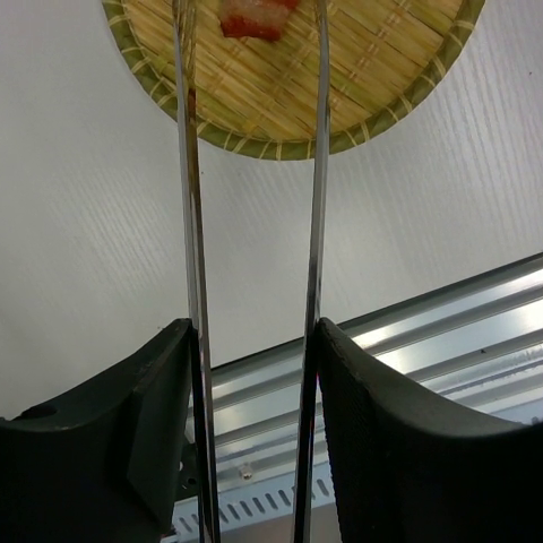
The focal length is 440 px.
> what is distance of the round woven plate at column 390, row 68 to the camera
8.4 inches
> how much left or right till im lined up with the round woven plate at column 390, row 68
Right: 2.6 inches
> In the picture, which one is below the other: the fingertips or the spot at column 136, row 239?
The fingertips
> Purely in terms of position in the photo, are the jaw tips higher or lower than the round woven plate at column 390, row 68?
Lower
